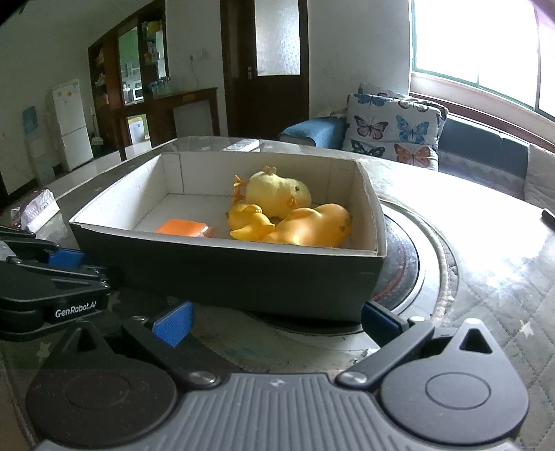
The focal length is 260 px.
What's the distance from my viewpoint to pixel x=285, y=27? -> The camera is 1.78 m from pixel x=285, y=27.
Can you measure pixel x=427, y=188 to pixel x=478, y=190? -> approx 0.14 m
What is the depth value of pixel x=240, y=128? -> It's 2.40 m away.
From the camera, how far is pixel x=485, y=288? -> Roughly 0.21 m from the viewpoint.
